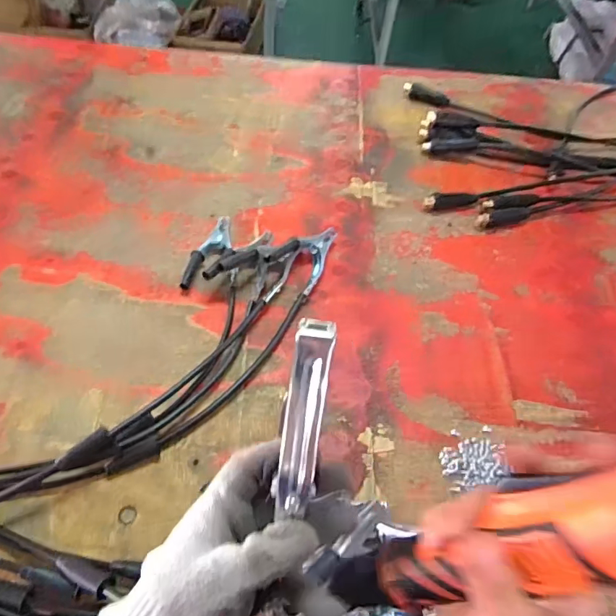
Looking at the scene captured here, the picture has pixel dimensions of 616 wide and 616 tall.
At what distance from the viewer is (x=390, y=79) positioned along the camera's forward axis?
1077 mm

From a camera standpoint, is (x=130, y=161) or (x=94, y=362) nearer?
(x=94, y=362)

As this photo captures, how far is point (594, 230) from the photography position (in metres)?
0.847

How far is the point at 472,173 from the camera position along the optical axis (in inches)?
36.29

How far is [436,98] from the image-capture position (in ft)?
3.411

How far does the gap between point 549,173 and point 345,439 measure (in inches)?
25.60

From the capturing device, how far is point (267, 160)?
0.874m

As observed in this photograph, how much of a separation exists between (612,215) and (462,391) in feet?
1.519

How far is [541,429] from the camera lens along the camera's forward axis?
1.987 feet

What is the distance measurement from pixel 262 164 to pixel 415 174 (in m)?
0.276

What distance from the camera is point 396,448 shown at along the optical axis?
0.567 metres

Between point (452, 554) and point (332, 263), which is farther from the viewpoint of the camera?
point (332, 263)

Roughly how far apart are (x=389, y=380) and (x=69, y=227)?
54.1cm

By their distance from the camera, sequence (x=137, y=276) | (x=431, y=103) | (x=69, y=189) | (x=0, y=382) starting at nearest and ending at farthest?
(x=0, y=382) → (x=137, y=276) → (x=69, y=189) → (x=431, y=103)

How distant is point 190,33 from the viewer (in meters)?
2.544

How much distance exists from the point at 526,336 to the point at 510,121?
0.545m

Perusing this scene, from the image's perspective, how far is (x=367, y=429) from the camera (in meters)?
0.577

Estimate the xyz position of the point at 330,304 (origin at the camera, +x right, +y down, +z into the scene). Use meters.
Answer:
(0.029, -0.001, 0.689)

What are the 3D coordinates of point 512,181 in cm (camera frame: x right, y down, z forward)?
(36.0, -21.7, 91.3)

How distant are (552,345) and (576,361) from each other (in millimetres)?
37

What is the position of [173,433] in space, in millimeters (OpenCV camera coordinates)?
(-165, 155, 544)

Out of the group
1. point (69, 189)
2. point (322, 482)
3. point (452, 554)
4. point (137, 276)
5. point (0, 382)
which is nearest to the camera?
point (452, 554)
